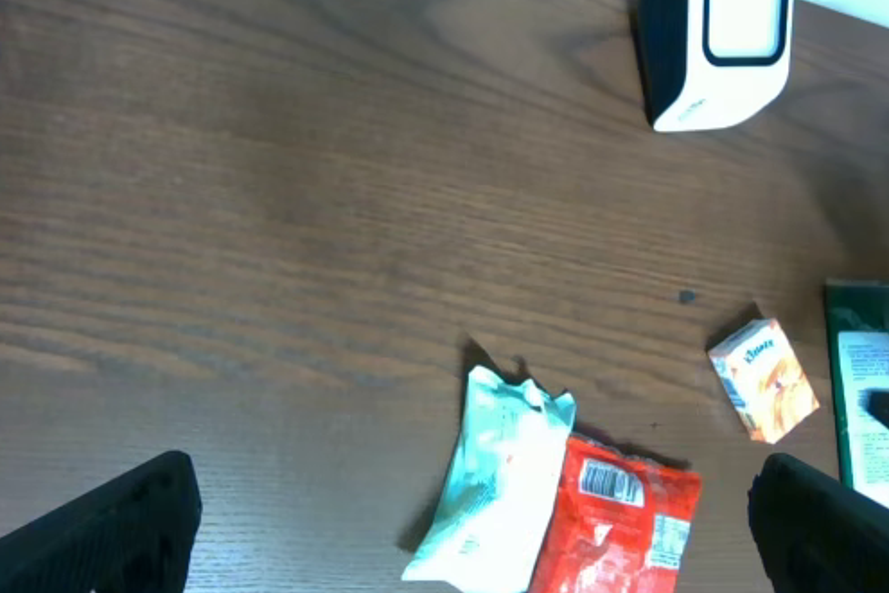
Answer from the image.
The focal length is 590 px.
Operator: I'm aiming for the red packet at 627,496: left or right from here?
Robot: Hmm, right.
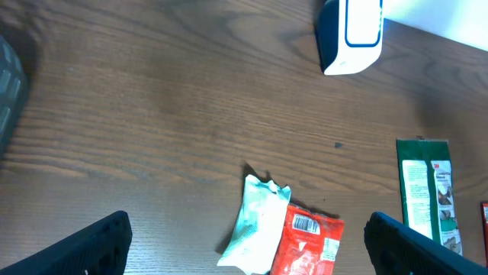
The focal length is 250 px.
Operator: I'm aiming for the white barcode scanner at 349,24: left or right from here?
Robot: Hmm, right.
